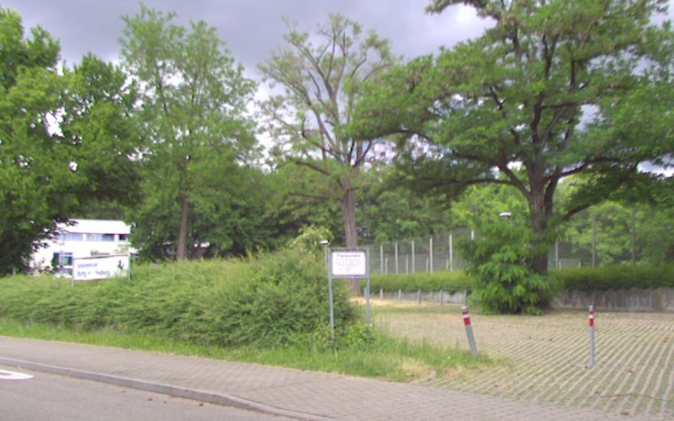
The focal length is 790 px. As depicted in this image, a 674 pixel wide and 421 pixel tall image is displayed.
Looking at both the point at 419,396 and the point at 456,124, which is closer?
the point at 419,396

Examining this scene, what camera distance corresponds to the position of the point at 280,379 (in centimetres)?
1102

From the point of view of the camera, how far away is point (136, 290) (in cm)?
1858

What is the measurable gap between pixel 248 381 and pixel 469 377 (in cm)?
317

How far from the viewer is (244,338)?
1425 cm

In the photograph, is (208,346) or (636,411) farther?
(208,346)

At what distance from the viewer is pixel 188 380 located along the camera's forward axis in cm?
1106

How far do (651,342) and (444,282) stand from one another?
2624cm

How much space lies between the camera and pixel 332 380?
1100 cm

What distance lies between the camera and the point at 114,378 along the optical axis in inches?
453

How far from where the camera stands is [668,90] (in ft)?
84.3

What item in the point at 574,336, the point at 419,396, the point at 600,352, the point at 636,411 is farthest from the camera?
the point at 574,336

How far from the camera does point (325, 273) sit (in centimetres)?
1611

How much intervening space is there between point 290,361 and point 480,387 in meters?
3.71

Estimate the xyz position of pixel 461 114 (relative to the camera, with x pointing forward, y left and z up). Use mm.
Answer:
(24063, -3719, 2775)

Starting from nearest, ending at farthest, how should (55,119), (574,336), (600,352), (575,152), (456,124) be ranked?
1. (600,352)
2. (574,336)
3. (456,124)
4. (575,152)
5. (55,119)

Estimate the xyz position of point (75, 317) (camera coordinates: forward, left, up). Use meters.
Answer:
(19.61, 6.59, -2.61)

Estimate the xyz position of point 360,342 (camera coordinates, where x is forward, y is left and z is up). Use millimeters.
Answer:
(13763, -397, -2252)

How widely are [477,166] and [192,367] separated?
22.5m

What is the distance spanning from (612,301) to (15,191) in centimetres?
2134

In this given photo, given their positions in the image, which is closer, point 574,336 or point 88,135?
point 574,336

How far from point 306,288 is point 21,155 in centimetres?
1706

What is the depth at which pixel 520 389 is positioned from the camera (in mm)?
10098
